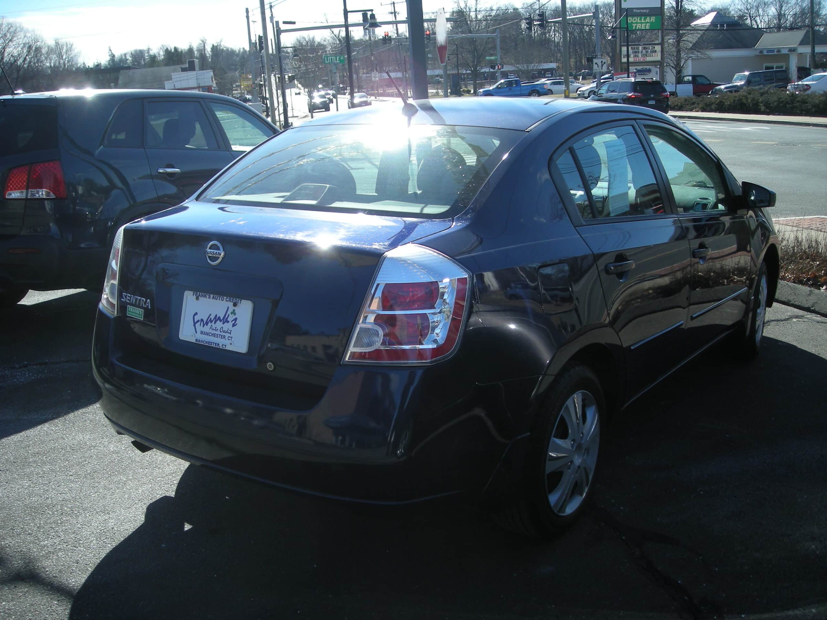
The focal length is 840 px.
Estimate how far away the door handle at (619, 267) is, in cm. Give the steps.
Edges: (604, 270), (634, 265)
Physical size ≈ 10.8 cm
Size in the image = sqrt((634 - 604)^2 + (270 - 265)^2) = 30 px
Distance from the camera = focal length * physical size / size in the image = 840 * 10.8 / 30 = 302.4 cm
